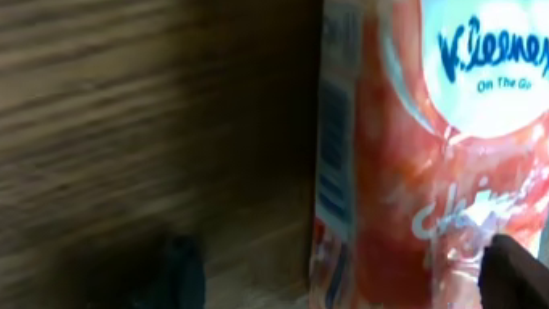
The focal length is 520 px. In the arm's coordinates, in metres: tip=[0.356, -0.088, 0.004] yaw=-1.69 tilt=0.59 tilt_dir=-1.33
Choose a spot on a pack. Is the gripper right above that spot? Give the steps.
Pack: at (449, 192)
Going straight down, the gripper lands at: (340, 263)
Offset right in the image ≈ 0.016 m
Offset up in the image ≈ 0.014 m
Image right, in the arm's axes = (cos(yaw), sin(yaw)) = (cos(-1.69), sin(-1.69)) = (-0.119, -0.993)
Image up, in the arm's axes = (-sin(yaw), cos(yaw)) = (0.993, -0.119)
Move = offset right × image right + offset up × image up = 0.016 × (-0.119, -0.993) + 0.014 × (0.993, -0.119) = (0.012, -0.018) m
Goal = tip + move = (0.356, -0.088) + (0.012, -0.018) = (0.368, -0.106) m
Distance to move = √(0.012² + (-0.018)²) = 0.022 m
Lined up (within 0.02 m)? 0.022 ≥ 0.02, so no
